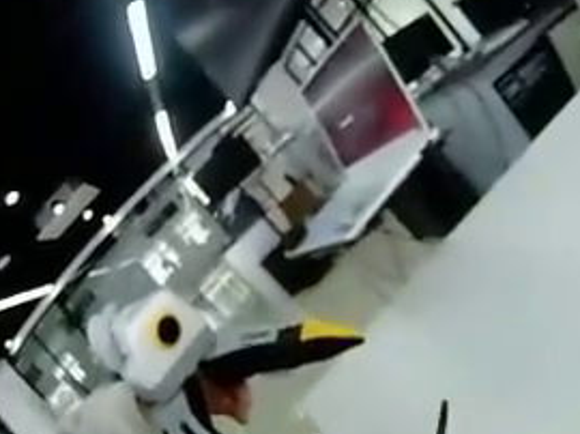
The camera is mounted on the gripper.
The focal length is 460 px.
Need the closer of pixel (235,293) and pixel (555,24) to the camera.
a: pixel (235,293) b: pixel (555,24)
b
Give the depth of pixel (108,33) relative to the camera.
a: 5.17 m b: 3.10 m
b
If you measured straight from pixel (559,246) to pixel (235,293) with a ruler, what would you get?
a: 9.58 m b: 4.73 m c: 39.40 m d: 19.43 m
b
